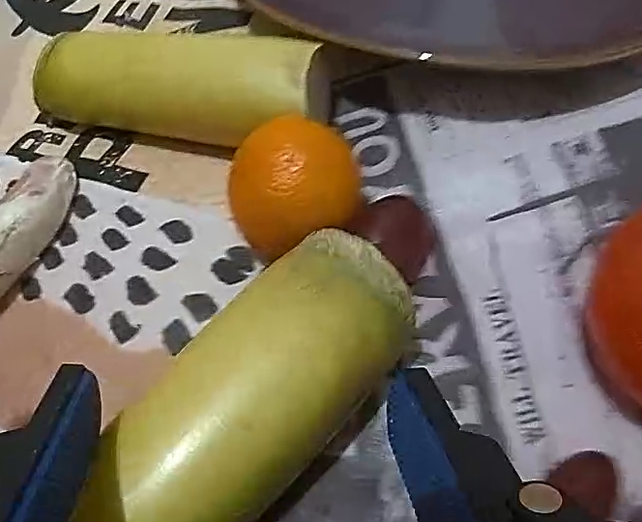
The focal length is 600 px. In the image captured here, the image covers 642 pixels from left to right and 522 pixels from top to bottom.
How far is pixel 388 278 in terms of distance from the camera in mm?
126

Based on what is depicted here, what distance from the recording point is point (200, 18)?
226 mm

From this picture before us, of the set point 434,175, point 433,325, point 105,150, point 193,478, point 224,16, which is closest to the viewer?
point 193,478

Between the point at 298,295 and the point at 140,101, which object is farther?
the point at 140,101

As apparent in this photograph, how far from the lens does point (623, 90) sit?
0.18m

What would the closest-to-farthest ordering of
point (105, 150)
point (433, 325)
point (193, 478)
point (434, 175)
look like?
point (193, 478), point (433, 325), point (434, 175), point (105, 150)

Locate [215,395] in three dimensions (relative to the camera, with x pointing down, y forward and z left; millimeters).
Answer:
(26, 110, 20)

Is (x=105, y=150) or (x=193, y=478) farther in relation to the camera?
(x=105, y=150)

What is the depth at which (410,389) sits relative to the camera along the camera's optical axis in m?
0.11

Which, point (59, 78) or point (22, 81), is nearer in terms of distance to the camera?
point (59, 78)

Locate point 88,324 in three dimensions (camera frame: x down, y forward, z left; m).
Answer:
(0.019, 0.161, 0.066)

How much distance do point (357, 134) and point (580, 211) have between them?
7.3cm

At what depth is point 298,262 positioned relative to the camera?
127 millimetres

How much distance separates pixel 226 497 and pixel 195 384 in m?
0.02

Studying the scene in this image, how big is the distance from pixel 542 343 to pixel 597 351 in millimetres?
15

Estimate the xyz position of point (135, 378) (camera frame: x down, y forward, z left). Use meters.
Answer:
(0.031, 0.149, 0.048)

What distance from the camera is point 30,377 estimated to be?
151 mm

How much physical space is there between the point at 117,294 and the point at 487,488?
0.392ft

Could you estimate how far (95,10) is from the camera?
0.24 metres

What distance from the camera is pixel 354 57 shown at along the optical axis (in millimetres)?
203

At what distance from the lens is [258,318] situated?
4.66 inches

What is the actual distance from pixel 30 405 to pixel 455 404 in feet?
0.36

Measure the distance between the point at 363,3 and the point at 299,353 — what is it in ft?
0.50
